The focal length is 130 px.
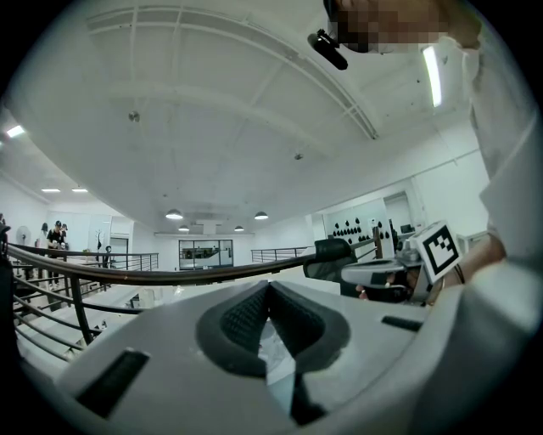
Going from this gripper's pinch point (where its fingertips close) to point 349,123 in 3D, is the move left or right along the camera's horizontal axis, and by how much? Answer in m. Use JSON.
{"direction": "right", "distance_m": 1.835}

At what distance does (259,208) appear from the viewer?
650.8cm

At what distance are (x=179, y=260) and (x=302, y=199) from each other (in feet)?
22.237

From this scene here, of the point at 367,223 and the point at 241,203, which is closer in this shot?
the point at 367,223

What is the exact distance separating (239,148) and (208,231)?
4.498m

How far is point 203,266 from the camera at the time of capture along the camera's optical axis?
6.270 metres

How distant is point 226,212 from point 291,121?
5636 mm

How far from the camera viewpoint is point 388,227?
374.1 centimetres

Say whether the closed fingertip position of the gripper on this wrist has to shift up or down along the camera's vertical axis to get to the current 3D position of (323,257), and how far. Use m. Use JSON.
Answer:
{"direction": "down", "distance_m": 0.251}

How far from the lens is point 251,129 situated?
8.145 feet

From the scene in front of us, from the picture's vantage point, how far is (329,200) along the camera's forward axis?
3.729m

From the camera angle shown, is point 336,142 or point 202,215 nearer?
point 336,142

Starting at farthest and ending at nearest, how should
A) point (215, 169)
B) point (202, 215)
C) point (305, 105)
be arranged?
point (202, 215)
point (215, 169)
point (305, 105)

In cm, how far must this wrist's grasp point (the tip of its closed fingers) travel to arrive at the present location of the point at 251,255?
762.4

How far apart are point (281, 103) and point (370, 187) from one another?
9.605 feet

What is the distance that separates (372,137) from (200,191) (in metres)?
5.915

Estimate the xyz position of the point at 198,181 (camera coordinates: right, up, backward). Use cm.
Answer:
(-247.9, 122.7, -401.7)

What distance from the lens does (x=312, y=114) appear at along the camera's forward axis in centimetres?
216.9

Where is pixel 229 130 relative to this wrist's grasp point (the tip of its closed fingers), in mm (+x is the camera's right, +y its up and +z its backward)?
(-903, 1941, -2305)

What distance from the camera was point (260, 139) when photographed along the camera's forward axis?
279.7 centimetres

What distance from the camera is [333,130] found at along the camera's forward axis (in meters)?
2.564

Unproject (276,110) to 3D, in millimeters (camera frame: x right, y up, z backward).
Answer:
(110, 2077, -2063)

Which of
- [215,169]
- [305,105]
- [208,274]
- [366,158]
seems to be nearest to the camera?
[208,274]

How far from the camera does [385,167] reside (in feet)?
8.242

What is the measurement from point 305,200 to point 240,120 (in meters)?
3.174

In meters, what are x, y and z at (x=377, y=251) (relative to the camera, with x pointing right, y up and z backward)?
(2.594, -0.851, -2.499)

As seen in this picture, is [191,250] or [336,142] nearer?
[336,142]
